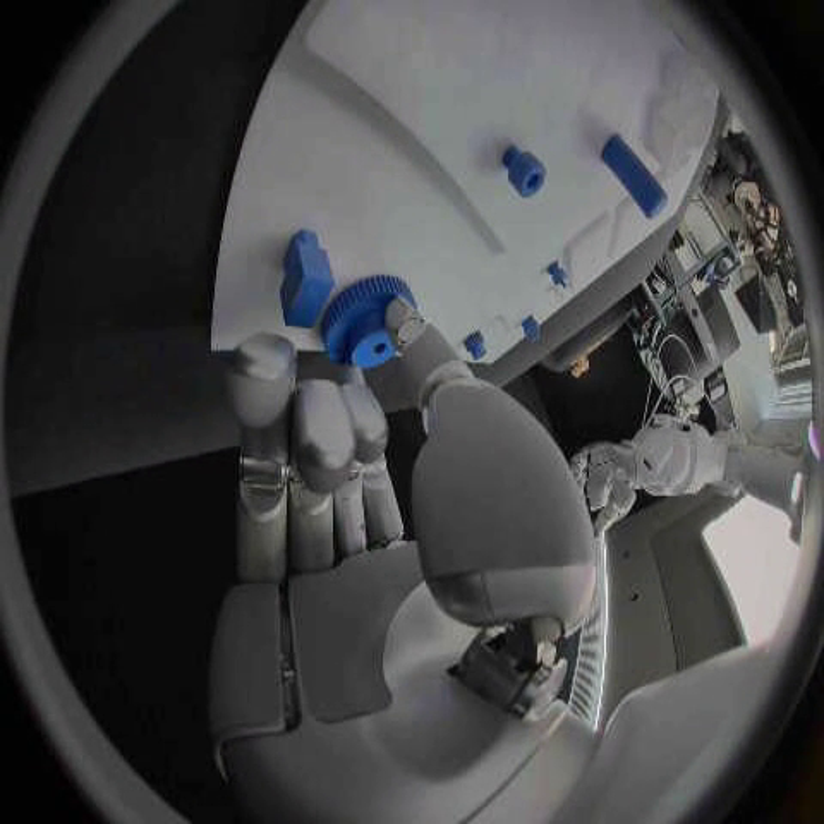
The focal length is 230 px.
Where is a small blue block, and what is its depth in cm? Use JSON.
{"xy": [306, 277], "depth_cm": 6.5}
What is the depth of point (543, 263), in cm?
16.8
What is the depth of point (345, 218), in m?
0.079
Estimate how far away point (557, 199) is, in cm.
9.8
